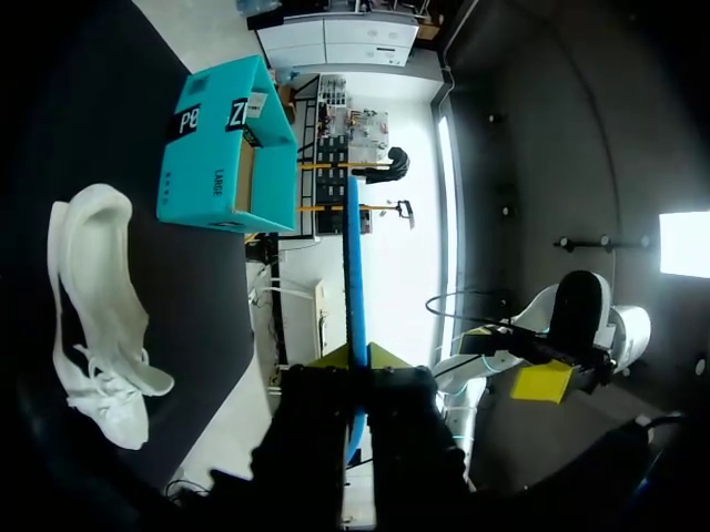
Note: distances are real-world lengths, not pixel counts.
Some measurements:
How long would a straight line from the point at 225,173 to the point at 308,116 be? About 3400 mm.
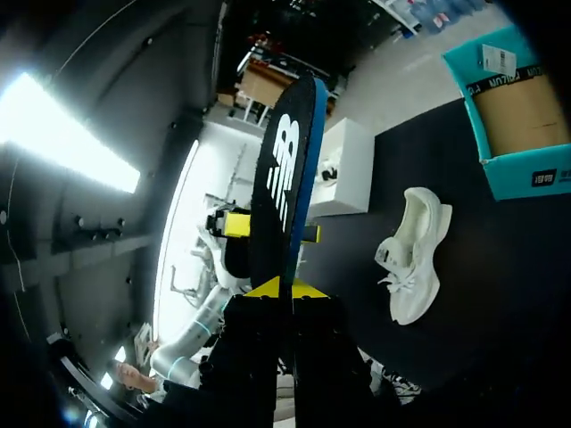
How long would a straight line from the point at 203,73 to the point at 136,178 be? About 3022 mm.
